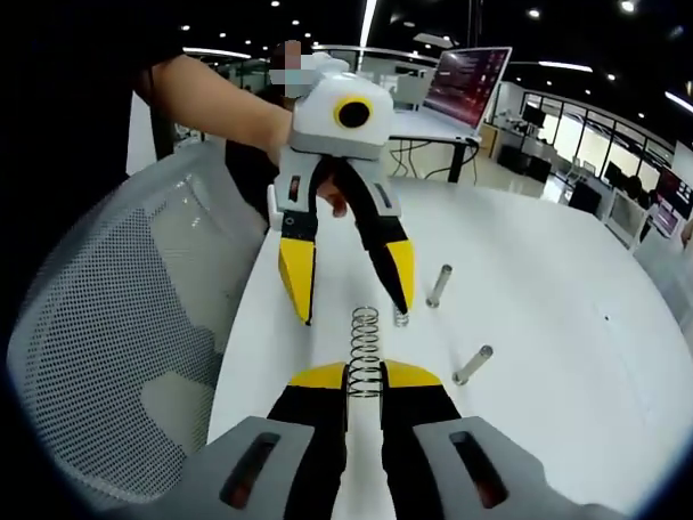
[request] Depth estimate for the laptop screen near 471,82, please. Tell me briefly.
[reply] The range from the camera to the laptop screen near 471,82 is 39.9 cm.
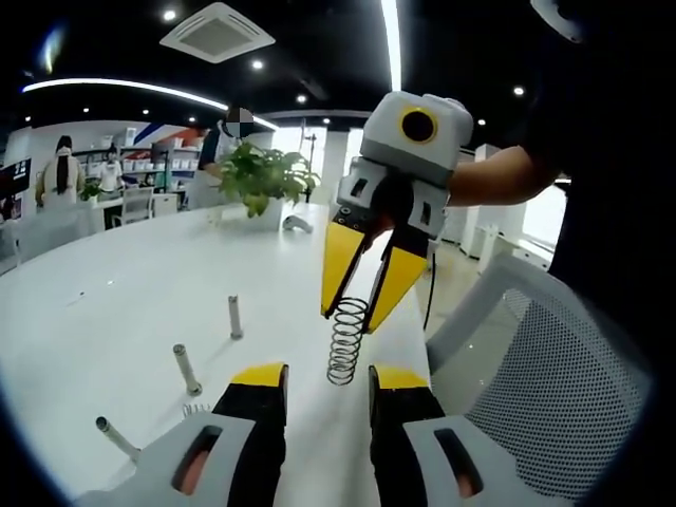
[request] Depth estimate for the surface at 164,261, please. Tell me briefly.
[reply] The range from the camera to the surface at 164,261 is 42.0 cm.
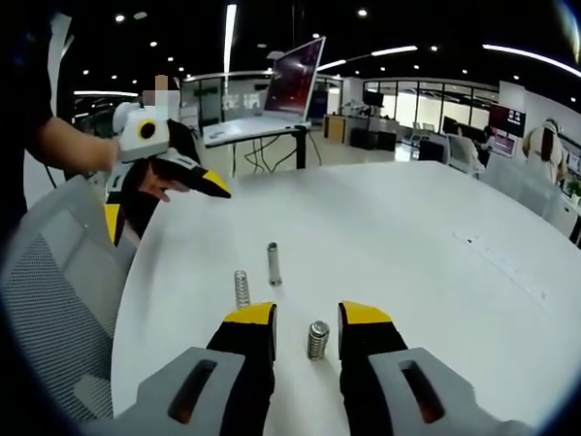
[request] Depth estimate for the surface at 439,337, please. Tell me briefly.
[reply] The range from the camera to the surface at 439,337 is 15.2 cm.
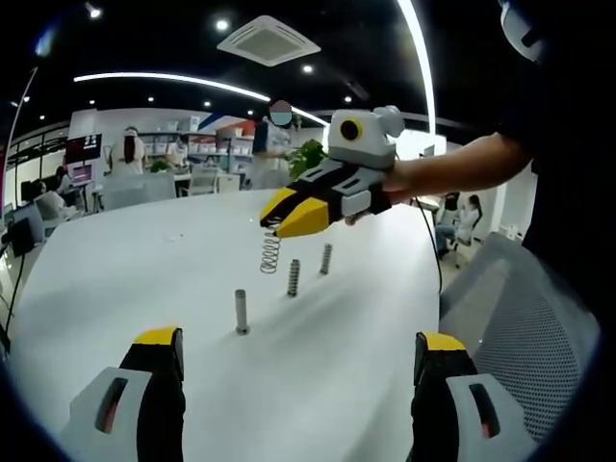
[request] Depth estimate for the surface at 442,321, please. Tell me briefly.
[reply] The range from the camera to the surface at 442,321 is 30.4 cm.
